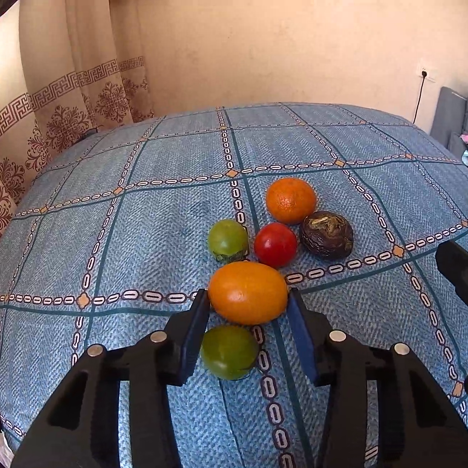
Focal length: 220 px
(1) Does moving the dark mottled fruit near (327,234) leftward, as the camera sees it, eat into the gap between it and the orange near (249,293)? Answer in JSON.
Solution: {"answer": "yes"}
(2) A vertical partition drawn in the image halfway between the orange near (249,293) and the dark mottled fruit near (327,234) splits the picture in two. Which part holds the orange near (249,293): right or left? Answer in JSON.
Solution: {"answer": "left"}
